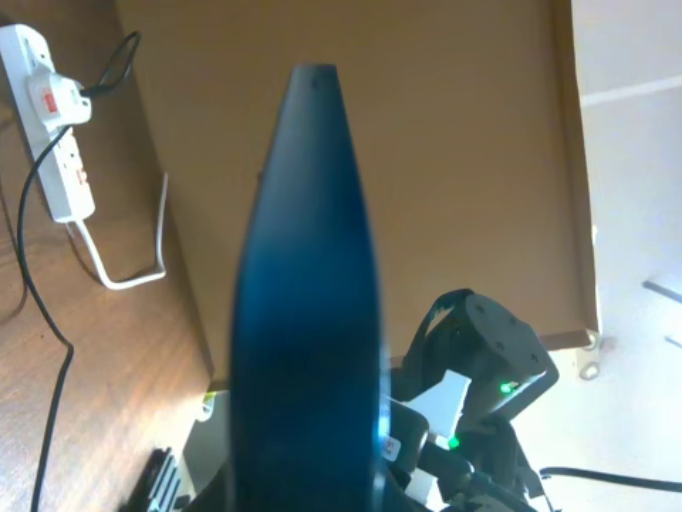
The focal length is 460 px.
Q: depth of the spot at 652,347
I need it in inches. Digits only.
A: 107.1
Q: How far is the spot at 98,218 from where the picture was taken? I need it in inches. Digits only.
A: 23.4
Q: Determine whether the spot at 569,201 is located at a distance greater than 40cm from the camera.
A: yep
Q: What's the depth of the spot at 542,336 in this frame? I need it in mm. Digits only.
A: 882
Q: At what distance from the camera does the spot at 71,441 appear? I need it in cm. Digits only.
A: 44.8
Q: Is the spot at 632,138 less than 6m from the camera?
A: yep
